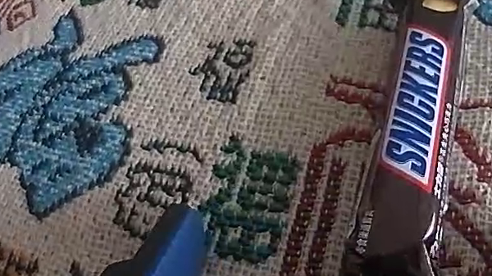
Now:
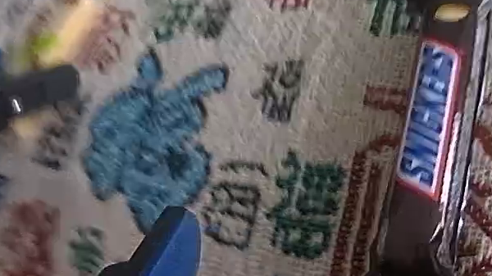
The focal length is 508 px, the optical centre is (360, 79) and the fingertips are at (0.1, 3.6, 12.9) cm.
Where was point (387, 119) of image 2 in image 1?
[352, 113]
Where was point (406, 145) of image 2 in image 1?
[393, 129]
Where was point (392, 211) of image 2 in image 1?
[373, 204]
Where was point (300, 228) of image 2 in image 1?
[241, 227]
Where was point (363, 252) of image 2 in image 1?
[322, 258]
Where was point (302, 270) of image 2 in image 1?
out of view
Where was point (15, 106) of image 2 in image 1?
out of view
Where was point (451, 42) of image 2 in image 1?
[440, 32]
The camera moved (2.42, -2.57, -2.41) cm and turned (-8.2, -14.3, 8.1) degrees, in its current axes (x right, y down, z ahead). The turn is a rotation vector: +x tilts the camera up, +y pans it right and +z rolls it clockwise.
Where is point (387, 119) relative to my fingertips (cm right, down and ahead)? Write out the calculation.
Match in image 1: (352, 113)
Lens distortion: small
Without the rotation = (352, 113) rotated by (8.2, 14.3, -8.1) degrees = (481, 32)
Shift in x = 481 - 387 = 94 px
Pixels from centre = 481 - 360 = 121 px
Depth = (focal length * move right - pixels from centre * move ahead) / shift = (508 * 2.42 - 121 * (-2.41)) / 94 = (1229.36 - (-291.61)) / 94 = 1520.97 / 94 = 16.2 cm
Right of the camera = (x - centre x) * depth / focal length = (387 - 360) * 16.2 / 508 = 0.9 cm
Down from the camera = (y - centre y) * depth / focal length = (119 - 79) * 16.2 / 508 = 1.3 cm
Offset = (right, down, depth) - fingertips = (0.9, 1.3, 16.2) - (0.1, 3.6, 12.9) = (0.8, -2.3, 3.3) cm
Is that point where the fingertips would close? no
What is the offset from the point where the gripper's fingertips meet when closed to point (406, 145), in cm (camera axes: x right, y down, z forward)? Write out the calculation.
Match in image 1: (393, 129)
Lens distortion: small
Without the rotation = (393, 129) rotated by (8.2, 14.3, -8.1) degrees = (527, 42)
Shift in x = 527 - 406 = 121 px
Pixels from centre = 527 - 360 = 167 px
Depth = (focal length * move right - pixels from centre * move ahead) / shift = (508 * 2.42 - 167 * (-2.41)) / 121 = (1229.36 - (-402.47)) / 121 = 1631.83 / 121 = 13.5 cm
Right of the camera = (x - centre x) * depth / focal length = (406 - 360) * 13.5 / 508 = 1.2 cm
Down from the camera = (y - centre y) * depth / focal length = (145 - 79) * 13.5 / 508 = 1.8 cm
Offset = (right, down, depth) - fingertips = (1.2, 1.8, 13.5) - (0.1, 3.6, 12.9) = (1.1, -1.8, 0.6) cm
Is that point where the fingertips would close? maybe
